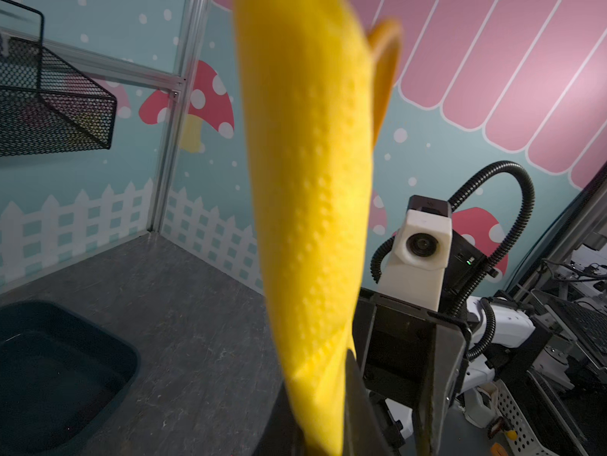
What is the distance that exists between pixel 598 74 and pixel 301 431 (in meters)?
0.785

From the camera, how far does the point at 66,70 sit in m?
0.428

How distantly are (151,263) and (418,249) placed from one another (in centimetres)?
75.1

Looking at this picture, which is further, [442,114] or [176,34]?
[176,34]

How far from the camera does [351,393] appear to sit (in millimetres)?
72

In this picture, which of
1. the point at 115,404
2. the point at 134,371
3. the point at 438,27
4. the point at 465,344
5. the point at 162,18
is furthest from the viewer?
the point at 162,18

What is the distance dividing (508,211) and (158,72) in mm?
894

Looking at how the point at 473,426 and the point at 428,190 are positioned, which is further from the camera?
the point at 473,426

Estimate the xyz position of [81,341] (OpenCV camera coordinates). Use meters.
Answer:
(-0.393, 0.187, 0.491)

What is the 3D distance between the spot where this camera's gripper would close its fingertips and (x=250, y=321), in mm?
648

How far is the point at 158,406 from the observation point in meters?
0.476

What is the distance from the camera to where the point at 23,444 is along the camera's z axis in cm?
38.6

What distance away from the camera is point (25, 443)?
1.270ft

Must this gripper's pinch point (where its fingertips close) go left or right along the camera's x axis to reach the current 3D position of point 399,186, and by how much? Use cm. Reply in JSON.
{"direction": "right", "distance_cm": 24.1}

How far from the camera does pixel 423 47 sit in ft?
1.728

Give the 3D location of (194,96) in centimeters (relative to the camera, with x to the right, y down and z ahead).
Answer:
(-30.0, -34.3, 72.4)

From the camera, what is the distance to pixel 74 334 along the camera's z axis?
0.490 metres

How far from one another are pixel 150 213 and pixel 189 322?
403mm

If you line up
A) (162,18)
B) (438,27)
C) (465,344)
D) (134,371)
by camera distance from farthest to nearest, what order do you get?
(162,18), (438,27), (134,371), (465,344)

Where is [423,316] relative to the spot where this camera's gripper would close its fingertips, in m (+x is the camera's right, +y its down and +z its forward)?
(0.084, 0.013, 0.090)

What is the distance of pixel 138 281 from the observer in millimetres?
670

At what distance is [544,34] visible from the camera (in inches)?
18.17

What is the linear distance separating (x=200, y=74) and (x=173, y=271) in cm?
51.0

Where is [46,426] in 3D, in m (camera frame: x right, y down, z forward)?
(-0.370, 0.268, 0.407)

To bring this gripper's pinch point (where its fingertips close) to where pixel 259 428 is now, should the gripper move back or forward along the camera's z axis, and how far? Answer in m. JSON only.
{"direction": "forward", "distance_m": 0.408}

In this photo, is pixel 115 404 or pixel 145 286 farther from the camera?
pixel 145 286

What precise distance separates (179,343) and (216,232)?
33.8 cm
